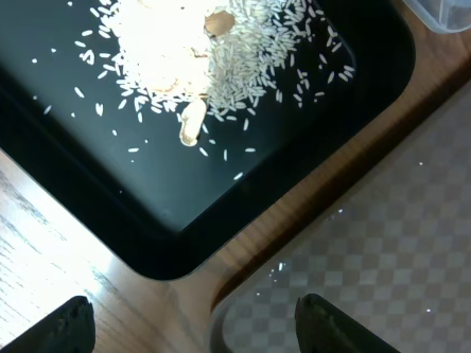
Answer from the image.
Give the lateral move that would center the gripper on the black tray @ x=10, y=117. A rough figure will do.

The lateral move that lines the hand up with the black tray @ x=10, y=117 is 10 centimeters left.

How far left or right, up or down, and forward or back must the fingertips move to reach the rice scraps @ x=201, y=42? A rough figure will do.

For the jaws to reach the rice scraps @ x=201, y=42, they need to travel 1 centimeter right, 6 centimeters up and 14 centimeters forward.

Question for the scene: gripper goes 8.2 centimeters ahead in its facing direction — is the black tray @ x=10, y=117 still beyond it? Reply YES or NO.

YES.

